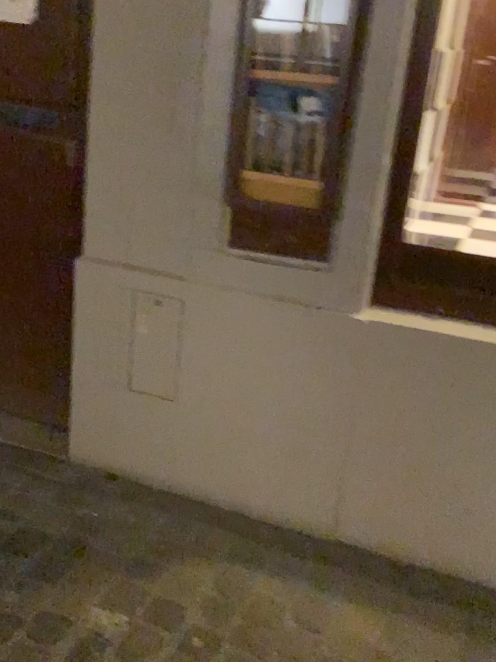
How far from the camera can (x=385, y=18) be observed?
5.95 ft

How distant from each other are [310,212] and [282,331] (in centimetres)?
31

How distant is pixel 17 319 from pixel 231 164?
933 mm

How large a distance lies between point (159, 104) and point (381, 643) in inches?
53.8

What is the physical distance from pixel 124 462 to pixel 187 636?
636mm

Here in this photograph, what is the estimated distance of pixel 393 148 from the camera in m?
1.95

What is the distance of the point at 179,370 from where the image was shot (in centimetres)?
224

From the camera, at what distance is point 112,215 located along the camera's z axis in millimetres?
2187

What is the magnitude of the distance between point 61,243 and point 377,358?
3.21ft

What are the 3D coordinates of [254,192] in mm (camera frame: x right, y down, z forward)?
(17, -336, 2038)

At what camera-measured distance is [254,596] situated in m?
2.01

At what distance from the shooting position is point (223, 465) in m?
2.28

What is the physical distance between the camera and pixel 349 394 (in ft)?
6.91

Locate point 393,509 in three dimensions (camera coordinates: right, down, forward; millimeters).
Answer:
(368, 452, 2171)

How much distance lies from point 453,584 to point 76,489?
1.02m

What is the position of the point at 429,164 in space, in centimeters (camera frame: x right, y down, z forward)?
(56, -51, 262)

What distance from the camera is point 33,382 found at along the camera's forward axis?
2.62 m

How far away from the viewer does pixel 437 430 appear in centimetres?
207
